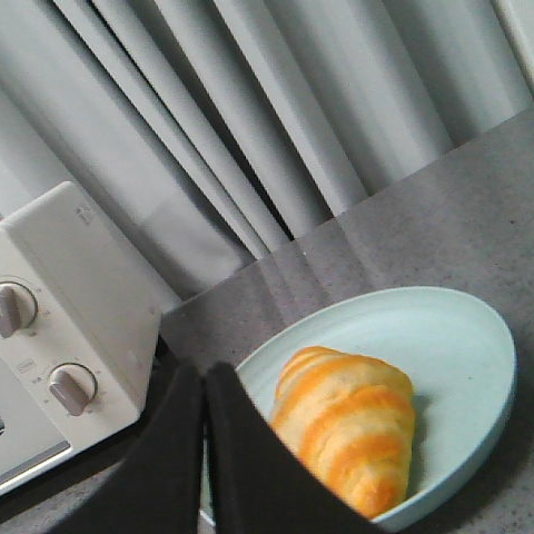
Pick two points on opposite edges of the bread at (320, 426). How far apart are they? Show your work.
True span ~ 7.1 cm
Edges: (272, 417), (410, 445)
Span in the image = sqrt((410 - 272)**2 + (445 - 417)**2) = 141 px
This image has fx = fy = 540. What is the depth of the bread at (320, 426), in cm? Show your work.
Distance from the camera = focal length * true span / span in the image = 540 * 7.1 / 141 = 27.2 cm
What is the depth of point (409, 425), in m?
0.271
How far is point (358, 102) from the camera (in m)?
0.650
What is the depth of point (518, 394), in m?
0.272
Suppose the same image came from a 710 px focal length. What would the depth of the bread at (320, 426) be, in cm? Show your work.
Distance from the camera = focal length * true span / span in the image = 710 * 7.1 / 141 = 35.8 cm
